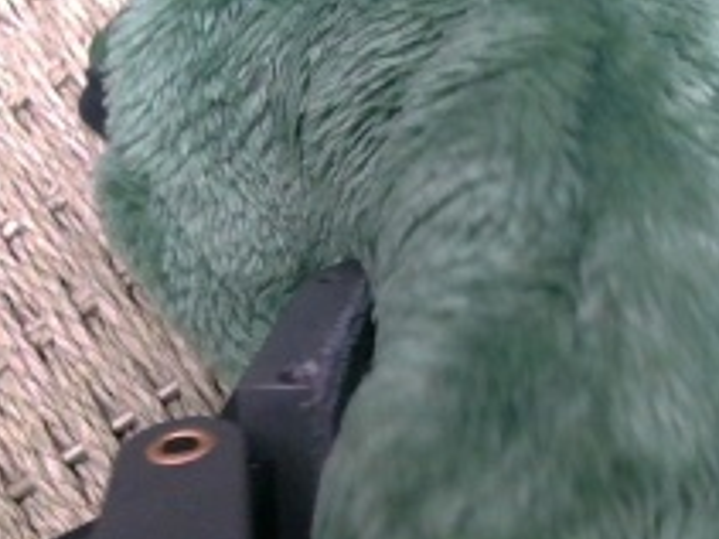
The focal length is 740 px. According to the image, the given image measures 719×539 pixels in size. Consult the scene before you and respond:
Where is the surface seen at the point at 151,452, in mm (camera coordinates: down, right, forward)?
(17, -19, 72)

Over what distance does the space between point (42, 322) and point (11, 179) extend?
0.03 metres

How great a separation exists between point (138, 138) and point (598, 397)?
0.226 feet

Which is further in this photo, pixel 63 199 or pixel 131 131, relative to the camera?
pixel 63 199

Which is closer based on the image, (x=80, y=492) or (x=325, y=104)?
(x=325, y=104)

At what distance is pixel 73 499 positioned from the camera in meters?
0.15

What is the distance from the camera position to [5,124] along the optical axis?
0.18 metres

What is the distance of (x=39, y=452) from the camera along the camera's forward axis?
0.515 feet

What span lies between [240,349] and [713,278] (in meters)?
0.06

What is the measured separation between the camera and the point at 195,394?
15.6 centimetres

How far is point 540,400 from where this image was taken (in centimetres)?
6.7

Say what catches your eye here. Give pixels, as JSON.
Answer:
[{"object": "toy", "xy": [584, 202]}]

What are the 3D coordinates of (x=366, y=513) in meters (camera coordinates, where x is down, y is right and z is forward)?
(0.022, 0.001, 0.068)

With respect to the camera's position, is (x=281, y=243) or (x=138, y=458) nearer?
(x=138, y=458)

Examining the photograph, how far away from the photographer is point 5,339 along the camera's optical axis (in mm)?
165

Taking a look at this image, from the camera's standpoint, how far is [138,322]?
0.531 feet

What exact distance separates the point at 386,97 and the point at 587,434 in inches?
1.77

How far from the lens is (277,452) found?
0.07m
